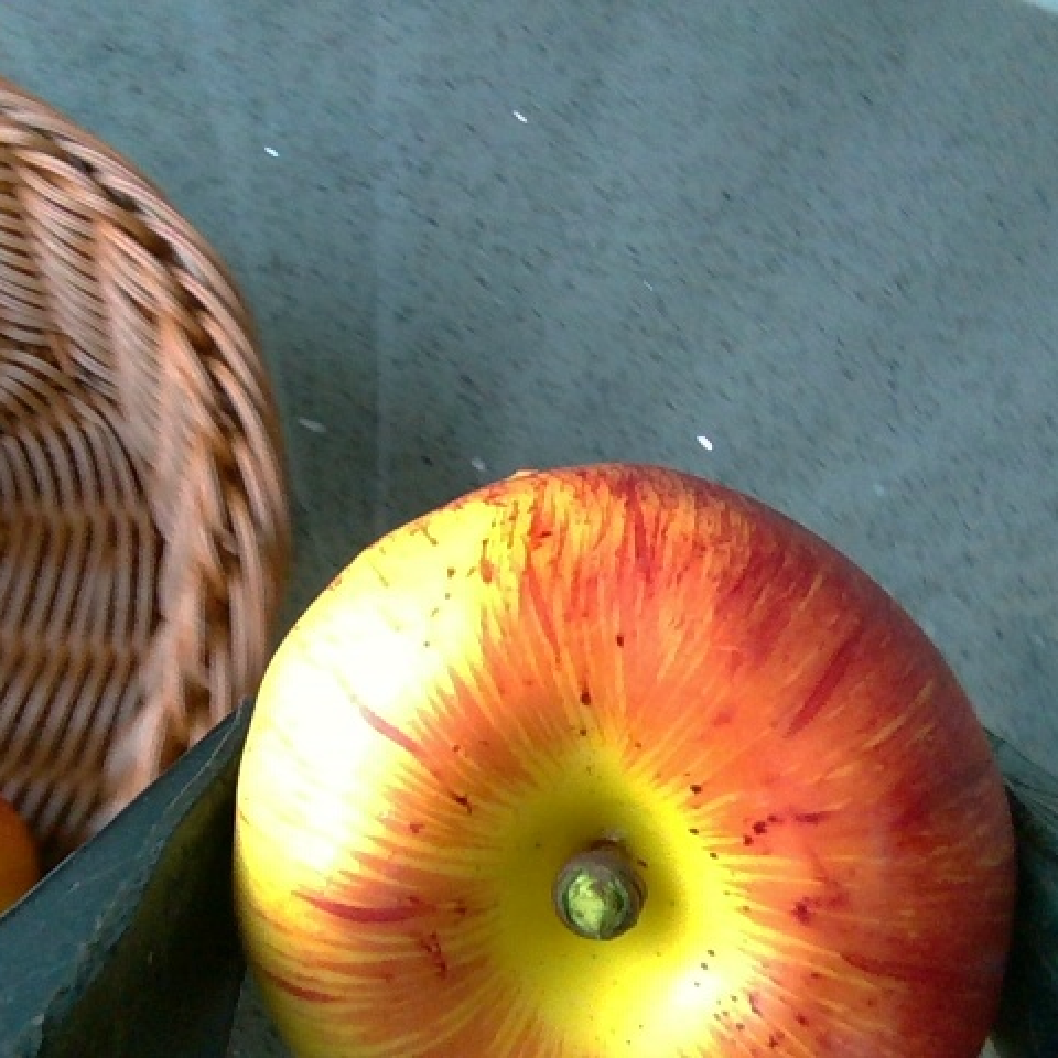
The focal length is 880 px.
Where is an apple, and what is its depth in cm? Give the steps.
Location: (613, 776)
Edge pixels: (241, 761), (992, 761)
Span in pixels = 992 - 241 = 751 px
Physical span ≈ 6.2 cm
Distance = focal length × physical span / span in pixels = 880 × 6.2 / 751 = 7.3 cm
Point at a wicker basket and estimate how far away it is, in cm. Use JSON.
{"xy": [47, 501], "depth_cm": 21.8}
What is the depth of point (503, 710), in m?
0.07
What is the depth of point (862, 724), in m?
0.07
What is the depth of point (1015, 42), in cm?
34.5
